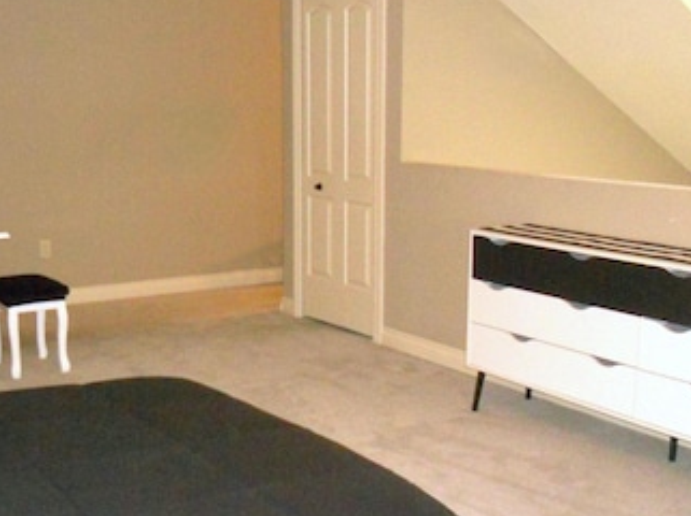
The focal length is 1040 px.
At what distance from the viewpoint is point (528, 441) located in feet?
13.7

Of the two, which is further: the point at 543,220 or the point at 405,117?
the point at 405,117

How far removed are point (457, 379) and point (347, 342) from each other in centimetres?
91

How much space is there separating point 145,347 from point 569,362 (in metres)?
2.53

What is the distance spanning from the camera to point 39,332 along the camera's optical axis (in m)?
5.21

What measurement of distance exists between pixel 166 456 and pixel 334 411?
2264 mm

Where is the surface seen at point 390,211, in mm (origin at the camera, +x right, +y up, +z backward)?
(243, 247, -5654)

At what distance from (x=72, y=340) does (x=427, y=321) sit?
6.61ft

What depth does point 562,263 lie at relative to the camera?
4090 millimetres

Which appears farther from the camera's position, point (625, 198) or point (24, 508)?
point (625, 198)

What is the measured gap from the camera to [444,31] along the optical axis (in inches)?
219

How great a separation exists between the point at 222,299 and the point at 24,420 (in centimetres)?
441

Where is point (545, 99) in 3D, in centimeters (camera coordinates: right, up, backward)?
(115, 90, -606)

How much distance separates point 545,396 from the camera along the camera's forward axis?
4.76 meters

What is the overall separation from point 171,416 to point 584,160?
4.21m

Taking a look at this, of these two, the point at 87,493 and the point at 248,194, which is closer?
the point at 87,493

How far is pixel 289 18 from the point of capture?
629 centimetres

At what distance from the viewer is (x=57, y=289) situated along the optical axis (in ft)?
16.6

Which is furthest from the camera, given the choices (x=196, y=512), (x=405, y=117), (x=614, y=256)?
(x=405, y=117)

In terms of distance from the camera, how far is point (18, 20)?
6465 mm

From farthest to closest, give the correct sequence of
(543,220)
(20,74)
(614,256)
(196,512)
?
(20,74) > (543,220) > (614,256) > (196,512)

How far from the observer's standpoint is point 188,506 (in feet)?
6.71

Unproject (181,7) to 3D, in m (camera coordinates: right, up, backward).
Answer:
(-1.11, 1.69, -7.06)
